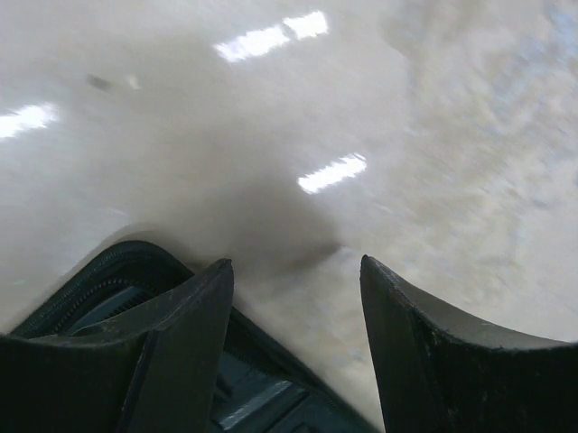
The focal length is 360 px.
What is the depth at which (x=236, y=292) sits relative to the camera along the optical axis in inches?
6.18

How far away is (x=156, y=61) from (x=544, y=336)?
27.7 centimetres

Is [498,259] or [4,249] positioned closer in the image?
[4,249]

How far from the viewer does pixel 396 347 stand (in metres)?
0.095

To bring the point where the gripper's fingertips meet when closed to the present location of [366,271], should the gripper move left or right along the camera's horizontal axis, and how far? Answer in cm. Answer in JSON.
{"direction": "right", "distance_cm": 2.8}

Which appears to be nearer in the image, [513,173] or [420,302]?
[420,302]

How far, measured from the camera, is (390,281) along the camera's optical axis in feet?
0.366

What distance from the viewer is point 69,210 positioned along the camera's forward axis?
0.126m

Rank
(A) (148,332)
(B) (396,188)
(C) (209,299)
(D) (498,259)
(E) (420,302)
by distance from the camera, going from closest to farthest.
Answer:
(A) (148,332) → (E) (420,302) → (C) (209,299) → (B) (396,188) → (D) (498,259)

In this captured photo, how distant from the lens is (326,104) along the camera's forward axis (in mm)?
139

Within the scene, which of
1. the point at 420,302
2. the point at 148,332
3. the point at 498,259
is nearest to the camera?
the point at 148,332

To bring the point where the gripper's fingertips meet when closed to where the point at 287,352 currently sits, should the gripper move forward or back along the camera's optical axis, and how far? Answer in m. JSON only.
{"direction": "forward", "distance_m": 0.027}

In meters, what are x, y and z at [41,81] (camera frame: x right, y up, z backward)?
(-0.081, 0.044, -0.111)

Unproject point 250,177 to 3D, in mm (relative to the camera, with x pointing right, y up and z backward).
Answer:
(-18, 18, -141)

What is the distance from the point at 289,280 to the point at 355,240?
0.036m

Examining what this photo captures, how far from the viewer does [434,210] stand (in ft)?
0.566

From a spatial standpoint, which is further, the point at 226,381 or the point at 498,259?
the point at 498,259

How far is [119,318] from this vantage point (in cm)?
8.3

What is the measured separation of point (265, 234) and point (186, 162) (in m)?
0.044

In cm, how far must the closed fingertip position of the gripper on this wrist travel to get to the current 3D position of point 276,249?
1.1

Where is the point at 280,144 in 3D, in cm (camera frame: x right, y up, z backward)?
(-0.6, 3.0, -14.0)

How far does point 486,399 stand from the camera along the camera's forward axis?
0.185 ft

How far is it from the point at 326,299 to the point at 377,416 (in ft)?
0.325

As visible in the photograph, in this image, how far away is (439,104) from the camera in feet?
0.502

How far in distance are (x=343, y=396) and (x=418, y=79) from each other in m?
0.169

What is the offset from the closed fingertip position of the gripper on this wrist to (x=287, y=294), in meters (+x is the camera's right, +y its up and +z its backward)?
(-0.003, -0.016, -0.016)
